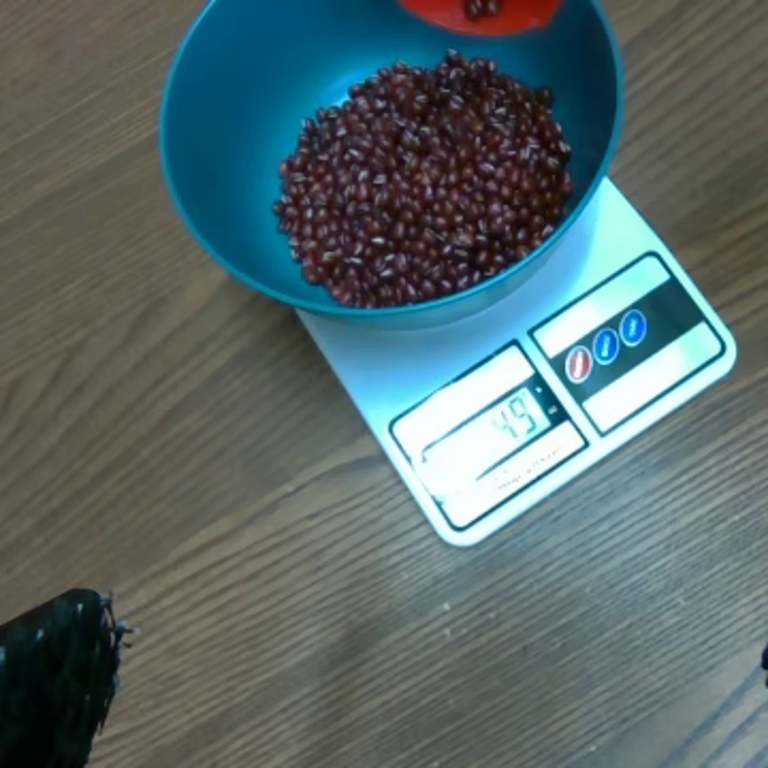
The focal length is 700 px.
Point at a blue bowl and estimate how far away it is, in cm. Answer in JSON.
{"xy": [276, 54], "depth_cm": 29.5}
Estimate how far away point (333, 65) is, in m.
0.31
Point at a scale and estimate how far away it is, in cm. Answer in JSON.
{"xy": [500, 395], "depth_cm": 29.9}
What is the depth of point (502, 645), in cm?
29.1
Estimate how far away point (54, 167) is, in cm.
38.1
